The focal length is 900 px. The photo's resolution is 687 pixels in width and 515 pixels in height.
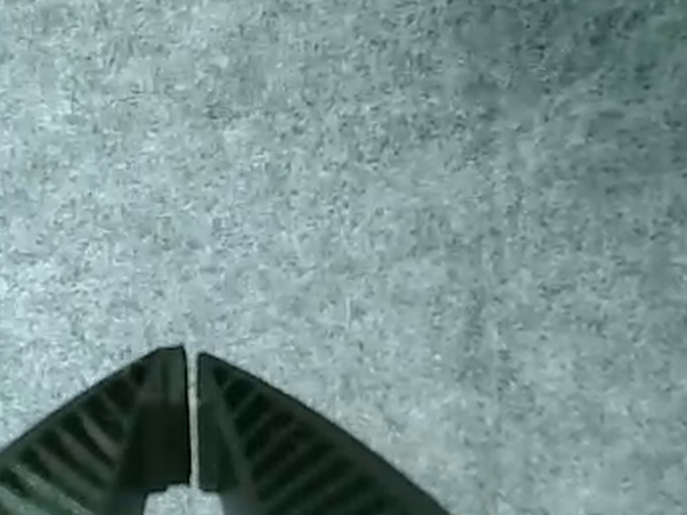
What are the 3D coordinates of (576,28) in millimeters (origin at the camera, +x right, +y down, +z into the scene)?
(51, -51, 205)

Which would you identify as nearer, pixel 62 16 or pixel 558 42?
pixel 558 42

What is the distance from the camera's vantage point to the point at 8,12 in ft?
0.75

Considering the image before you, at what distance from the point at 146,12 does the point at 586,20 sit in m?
0.10

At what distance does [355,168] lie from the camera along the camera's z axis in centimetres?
21.9

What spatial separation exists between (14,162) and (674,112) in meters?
0.16

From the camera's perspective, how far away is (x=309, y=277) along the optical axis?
0.23 metres

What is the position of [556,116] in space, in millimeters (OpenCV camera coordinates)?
(48, -32, 209)

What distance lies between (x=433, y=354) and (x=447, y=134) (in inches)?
2.12

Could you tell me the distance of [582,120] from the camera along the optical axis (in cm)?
20.8

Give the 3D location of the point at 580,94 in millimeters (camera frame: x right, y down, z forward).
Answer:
(52, -37, 207)

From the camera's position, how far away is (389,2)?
0.21 m

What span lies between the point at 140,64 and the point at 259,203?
47mm

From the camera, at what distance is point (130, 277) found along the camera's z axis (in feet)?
0.78

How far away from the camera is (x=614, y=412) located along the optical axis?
218mm

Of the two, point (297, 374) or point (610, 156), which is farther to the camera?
point (297, 374)

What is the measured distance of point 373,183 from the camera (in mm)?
219

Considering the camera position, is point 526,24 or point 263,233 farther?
point 263,233

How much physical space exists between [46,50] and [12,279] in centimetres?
6.4

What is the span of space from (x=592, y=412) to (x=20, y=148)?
16.0 cm

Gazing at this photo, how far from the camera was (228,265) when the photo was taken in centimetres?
23.0
